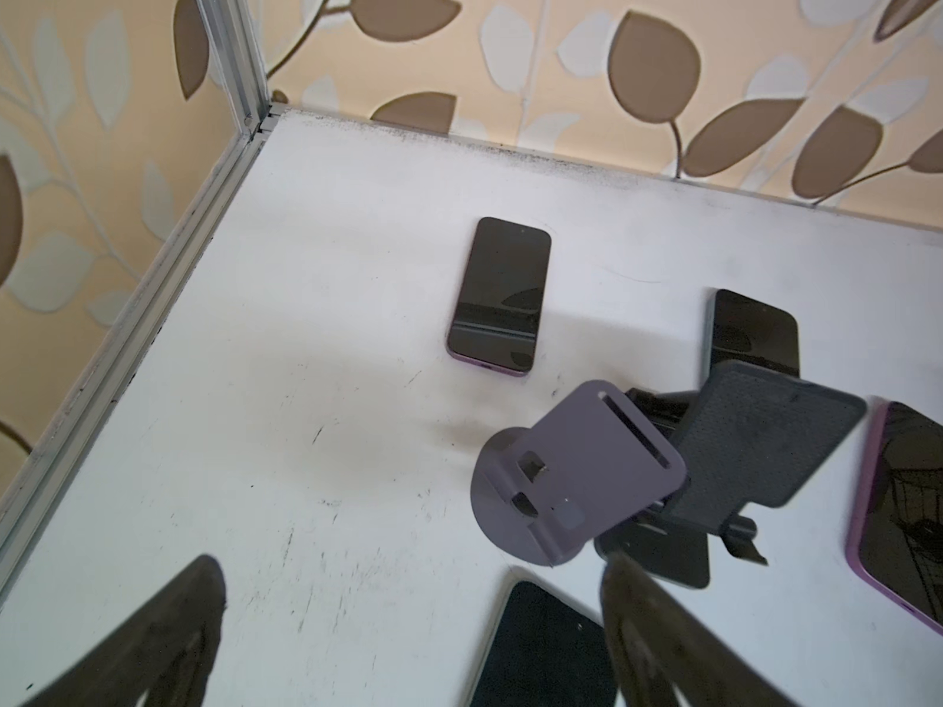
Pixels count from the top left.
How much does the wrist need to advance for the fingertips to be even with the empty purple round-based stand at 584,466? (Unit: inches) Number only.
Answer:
3.6
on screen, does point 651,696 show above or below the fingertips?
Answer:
below
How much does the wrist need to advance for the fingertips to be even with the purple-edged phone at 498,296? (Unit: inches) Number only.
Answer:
10.2
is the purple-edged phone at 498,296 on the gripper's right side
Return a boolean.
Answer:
true
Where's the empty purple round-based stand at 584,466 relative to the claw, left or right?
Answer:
right
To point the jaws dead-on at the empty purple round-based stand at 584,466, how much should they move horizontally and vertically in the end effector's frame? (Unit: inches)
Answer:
3.4 right / 2.0 down
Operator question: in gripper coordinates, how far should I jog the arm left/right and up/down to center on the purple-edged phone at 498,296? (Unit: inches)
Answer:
2.9 right / 1.0 down
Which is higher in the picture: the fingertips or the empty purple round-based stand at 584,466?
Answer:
the empty purple round-based stand at 584,466
